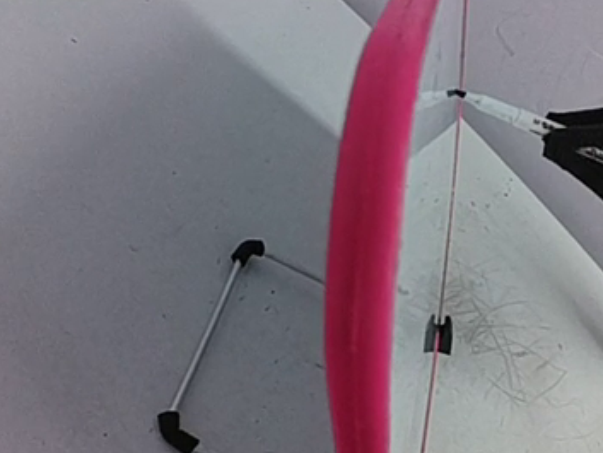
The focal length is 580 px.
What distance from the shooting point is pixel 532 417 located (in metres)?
0.44

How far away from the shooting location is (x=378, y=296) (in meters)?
0.06

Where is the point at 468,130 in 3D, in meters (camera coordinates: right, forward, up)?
(0.218, 0.733, 0.126)

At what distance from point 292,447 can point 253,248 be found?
14.0 centimetres

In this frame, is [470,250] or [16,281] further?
[470,250]

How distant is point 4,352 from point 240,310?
0.493 ft

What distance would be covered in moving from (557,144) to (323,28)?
0.48m

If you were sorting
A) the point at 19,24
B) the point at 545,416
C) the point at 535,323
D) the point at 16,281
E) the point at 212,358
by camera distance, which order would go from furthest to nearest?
the point at 535,323 > the point at 545,416 > the point at 19,24 > the point at 212,358 > the point at 16,281

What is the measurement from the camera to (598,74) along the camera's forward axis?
0.66m

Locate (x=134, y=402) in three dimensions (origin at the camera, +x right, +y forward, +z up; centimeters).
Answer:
(-8.9, 29.0, -9.2)

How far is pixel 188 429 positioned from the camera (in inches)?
11.63

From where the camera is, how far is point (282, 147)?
19.47 inches

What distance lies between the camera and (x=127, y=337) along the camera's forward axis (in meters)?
0.31

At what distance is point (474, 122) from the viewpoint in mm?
764

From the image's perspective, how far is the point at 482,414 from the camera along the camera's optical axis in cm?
41.8

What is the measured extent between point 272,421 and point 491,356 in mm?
227

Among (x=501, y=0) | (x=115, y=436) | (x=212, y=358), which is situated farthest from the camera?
(x=501, y=0)

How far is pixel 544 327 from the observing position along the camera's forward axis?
54.0cm

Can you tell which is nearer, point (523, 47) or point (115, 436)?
point (115, 436)

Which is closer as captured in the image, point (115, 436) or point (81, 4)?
point (115, 436)

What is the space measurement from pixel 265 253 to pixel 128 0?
29.3 cm

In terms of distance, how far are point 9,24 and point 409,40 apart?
1.479 ft

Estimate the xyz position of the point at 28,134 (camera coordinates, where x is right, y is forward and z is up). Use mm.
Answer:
(-184, 359, 60)
